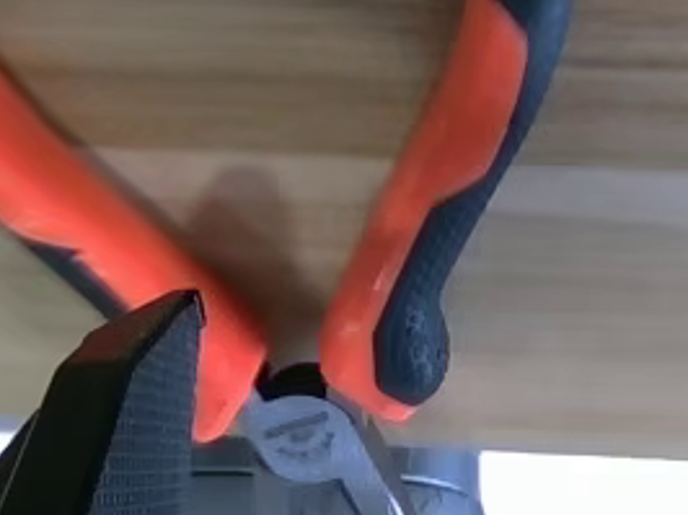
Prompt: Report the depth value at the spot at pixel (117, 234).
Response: Looks like 6.8 inches.

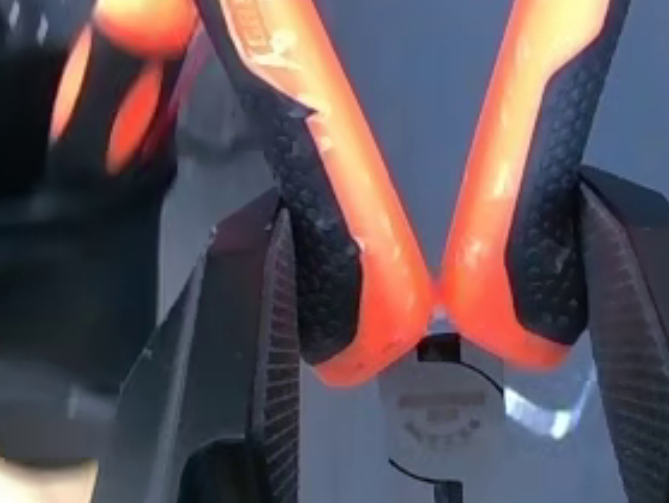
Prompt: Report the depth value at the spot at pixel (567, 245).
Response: Looks like 4.3 inches.

